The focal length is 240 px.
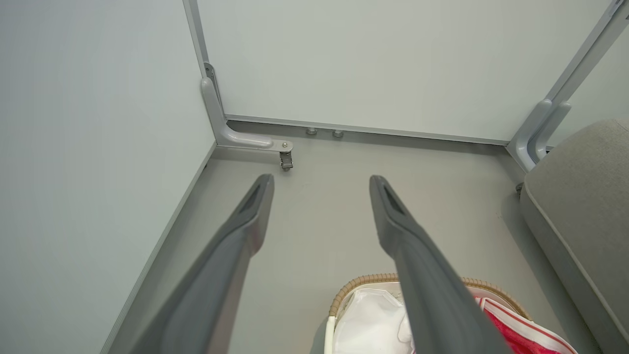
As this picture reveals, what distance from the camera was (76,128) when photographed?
25.9 cm

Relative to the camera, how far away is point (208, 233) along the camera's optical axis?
55.3cm

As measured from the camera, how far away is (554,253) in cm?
49.4

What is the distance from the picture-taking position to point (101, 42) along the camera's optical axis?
0.279 metres

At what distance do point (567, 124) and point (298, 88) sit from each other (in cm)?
84.9

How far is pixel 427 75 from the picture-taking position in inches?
25.09

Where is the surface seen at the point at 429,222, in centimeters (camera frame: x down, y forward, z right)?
(14.0, 61.4, 29.5)

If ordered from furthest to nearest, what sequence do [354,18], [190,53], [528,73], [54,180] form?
[528,73], [354,18], [190,53], [54,180]

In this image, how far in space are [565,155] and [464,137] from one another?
299mm

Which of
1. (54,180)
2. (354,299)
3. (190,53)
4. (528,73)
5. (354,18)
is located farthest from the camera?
(528,73)

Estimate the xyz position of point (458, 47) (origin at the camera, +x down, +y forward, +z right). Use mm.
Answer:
(-299, 584, 355)

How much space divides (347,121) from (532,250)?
1.929 ft

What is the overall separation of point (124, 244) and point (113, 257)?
2.4cm

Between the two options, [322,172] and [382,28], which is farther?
[322,172]

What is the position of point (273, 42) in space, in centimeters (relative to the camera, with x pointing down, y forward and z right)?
(-31.3, 59.3, -10.2)

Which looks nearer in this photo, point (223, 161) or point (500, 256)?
point (500, 256)

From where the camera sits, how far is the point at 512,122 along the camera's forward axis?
2.385 ft

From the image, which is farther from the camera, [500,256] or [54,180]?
[500,256]

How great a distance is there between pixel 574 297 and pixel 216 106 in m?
0.878

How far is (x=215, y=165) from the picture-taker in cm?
70.3

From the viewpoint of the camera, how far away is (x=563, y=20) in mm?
526

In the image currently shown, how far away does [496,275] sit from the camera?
1.732ft

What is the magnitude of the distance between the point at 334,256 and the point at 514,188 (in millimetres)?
615
